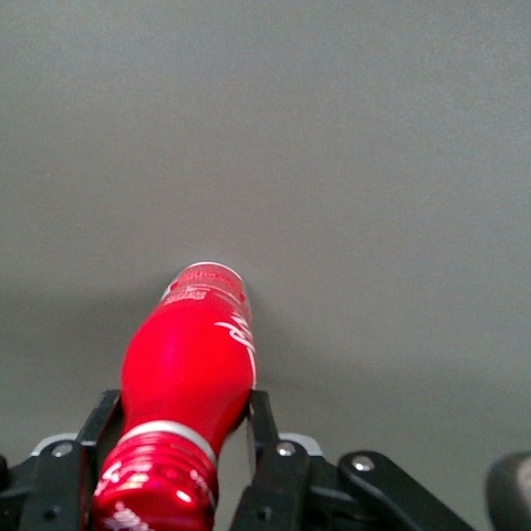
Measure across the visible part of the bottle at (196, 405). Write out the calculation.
Real span: about 3.9 cm
Edge pixels: (120, 389), (242, 416)
Span in pixels = sqrt((242 - 120)^2 + (416 - 389)^2) = 125 px
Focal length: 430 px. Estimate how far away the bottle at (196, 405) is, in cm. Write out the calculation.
Distance from the camera = focal length * real span / span in pixels = 430 * 3.9 / 125 = 13.4 cm
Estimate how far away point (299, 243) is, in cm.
25.9
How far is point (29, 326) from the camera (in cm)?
28.0
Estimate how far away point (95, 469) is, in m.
0.12
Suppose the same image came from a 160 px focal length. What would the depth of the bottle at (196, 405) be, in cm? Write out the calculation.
Distance from the camera = focal length * real span / span in pixels = 160 * 3.9 / 125 = 5.0 cm
